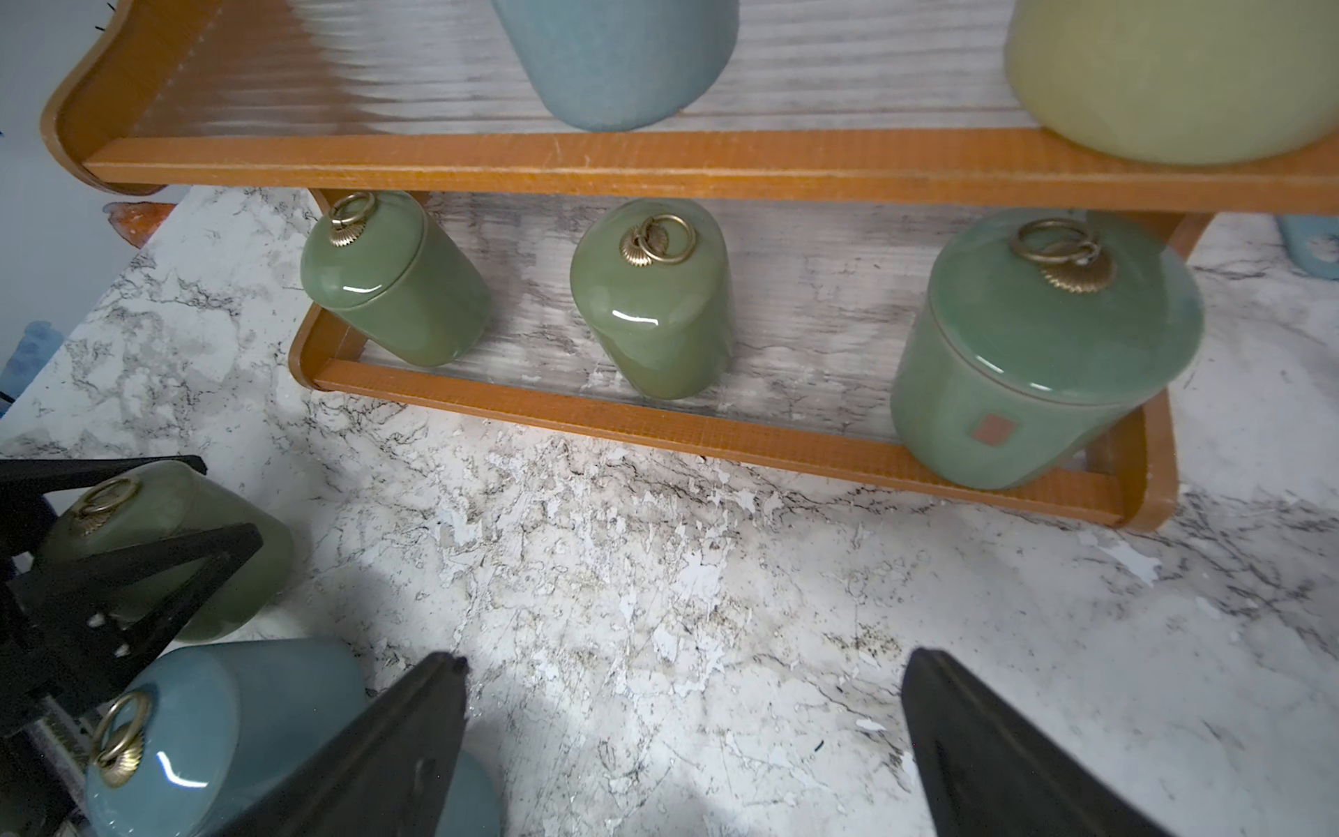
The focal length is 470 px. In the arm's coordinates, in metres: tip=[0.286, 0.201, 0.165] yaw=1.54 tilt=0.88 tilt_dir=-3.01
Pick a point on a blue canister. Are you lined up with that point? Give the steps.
Blue canister: pixel (621, 62)
Going straight down, the gripper lands at: (734, 650)
Offset right in the picture ≈ -0.014 m
Offset up in the picture ≈ 0.149 m
Picture right, in the arm's axes = (cos(yaw), sin(yaw)) = (cos(1.54), sin(1.54)) = (0.031, 1.000)
Picture up, in the arm's axes = (-sin(yaw), cos(yaw)) = (-1.000, 0.031)
Move = offset right × picture right + offset up × picture up = -0.014 × (0.031, 1.000) + 0.149 × (-1.000, 0.031) = (-0.149, -0.009) m
Target = tip + move = (0.286, 0.201) + (-0.149, -0.009) = (0.137, 0.192) m
Length of the move = √((-0.149)² + (-0.009)²) = 0.149 m
Lined up (within 0.02 m)? 0.149 ≥ 0.02, so no
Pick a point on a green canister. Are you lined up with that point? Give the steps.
Green canister: pixel (1057, 326)
Going straight down, the gripper lands at: (734, 650)
Offset right in the picture ≈ 0.114 m
Offset up in the picture ≈ 0.093 m
Picture right, in the arm's axes = (cos(yaw), sin(yaw)) = (cos(1.54), sin(1.54)) = (0.031, 1.000)
Picture up, in the arm's axes = (-sin(yaw), cos(yaw)) = (-1.000, 0.031)
Move = offset right × picture right + offset up × picture up = 0.114 × (0.031, 1.000) + 0.093 × (-1.000, 0.031) = (-0.089, 0.117) m
Target = tip + move = (0.286, 0.201) + (-0.089, 0.117) = (0.197, 0.318) m
Length of the move = √((-0.089)² + 0.117²) = 0.147 m
Lined up (within 0.02 m)? 0.147 ≥ 0.02, so no
